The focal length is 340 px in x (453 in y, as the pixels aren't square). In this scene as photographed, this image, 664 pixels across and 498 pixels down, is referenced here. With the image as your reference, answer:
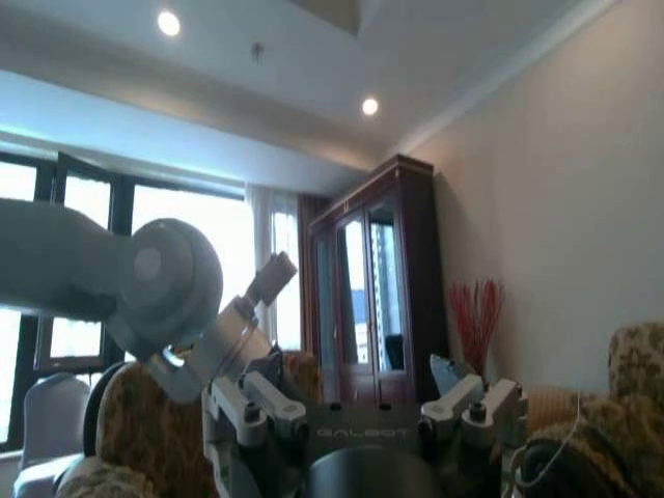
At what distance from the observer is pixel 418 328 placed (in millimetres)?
2524

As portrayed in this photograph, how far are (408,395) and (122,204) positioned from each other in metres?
3.02

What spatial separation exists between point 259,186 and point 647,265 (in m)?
3.44

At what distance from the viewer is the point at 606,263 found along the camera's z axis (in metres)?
1.84

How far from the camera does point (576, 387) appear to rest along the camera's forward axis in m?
1.92

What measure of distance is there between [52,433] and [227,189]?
2.31m

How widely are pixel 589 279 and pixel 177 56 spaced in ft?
9.21

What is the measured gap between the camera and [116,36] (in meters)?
2.13

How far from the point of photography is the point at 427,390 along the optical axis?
2456 millimetres

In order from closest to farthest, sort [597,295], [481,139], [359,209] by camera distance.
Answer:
[597,295] < [481,139] < [359,209]

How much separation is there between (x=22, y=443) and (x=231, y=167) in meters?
2.42

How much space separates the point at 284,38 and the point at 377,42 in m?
0.63

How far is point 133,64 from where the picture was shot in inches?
91.34

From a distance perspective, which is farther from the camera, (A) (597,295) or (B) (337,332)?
(B) (337,332)

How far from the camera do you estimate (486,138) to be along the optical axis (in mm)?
2541

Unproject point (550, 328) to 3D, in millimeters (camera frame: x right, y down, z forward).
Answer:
(1314, 340, 2058)

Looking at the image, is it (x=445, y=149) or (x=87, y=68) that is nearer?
(x=87, y=68)

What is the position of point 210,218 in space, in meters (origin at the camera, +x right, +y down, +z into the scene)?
(-1.424, -0.306, 3.794)

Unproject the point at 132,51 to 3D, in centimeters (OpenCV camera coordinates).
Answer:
(-136.8, -102.1, 223.7)

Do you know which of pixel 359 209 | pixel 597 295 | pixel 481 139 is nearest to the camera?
pixel 597 295

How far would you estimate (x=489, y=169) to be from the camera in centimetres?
250.3

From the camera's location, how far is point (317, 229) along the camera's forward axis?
381.2 cm

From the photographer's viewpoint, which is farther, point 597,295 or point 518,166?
point 518,166
